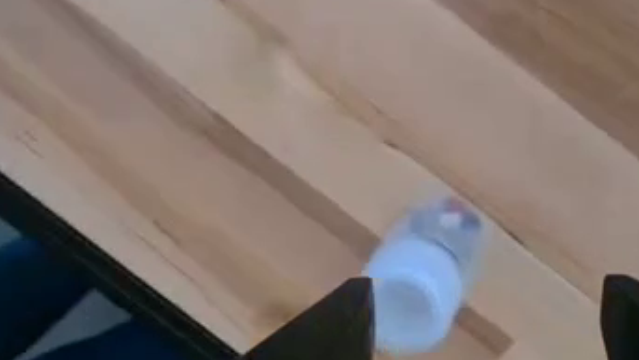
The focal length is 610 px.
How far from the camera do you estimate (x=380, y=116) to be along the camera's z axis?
0.23 meters

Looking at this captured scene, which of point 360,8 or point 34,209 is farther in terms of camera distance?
point 34,209

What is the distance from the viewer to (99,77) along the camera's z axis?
0.900ft

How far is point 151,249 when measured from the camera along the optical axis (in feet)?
0.96

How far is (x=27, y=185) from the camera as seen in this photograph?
1.015ft

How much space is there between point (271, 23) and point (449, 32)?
0.07 metres

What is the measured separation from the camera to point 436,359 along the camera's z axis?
0.25 m

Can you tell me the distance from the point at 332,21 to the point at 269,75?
1.34 inches

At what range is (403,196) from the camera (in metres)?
0.24

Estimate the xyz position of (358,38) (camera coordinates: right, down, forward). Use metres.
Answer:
(0.015, -0.052, 0.224)

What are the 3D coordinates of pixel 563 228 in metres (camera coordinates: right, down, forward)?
(0.091, 0.018, 0.214)

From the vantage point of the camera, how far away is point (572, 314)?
223 millimetres

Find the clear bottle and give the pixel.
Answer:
(425, 284)

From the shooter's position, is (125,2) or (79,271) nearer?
(125,2)

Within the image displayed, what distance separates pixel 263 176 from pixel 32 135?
0.11m

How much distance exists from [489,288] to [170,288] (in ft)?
0.49

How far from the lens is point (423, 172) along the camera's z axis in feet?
0.75

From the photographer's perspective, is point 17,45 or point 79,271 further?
point 79,271
